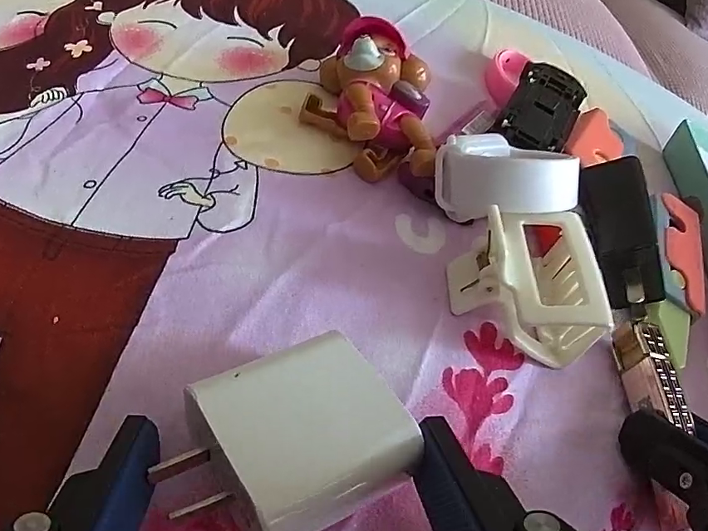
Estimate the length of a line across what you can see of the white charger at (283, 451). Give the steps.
Physical span ≈ 4.0 cm
Endpoints: (241, 366), (322, 528)
Span in pixels = √((322 - 241)² + (528 - 366)²) = 181 px
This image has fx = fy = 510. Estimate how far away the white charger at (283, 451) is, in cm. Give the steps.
Distance from the camera = focal length · physical span / span in pixels = 510 · 4.0 / 181 = 11.3 cm
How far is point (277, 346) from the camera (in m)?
0.146
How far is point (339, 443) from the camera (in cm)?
10.3
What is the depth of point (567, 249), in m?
0.161
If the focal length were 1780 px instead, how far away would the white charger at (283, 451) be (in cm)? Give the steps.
Distance from the camera = focal length · physical span / span in pixels = 1780 · 4.0 / 181 = 39.3 cm
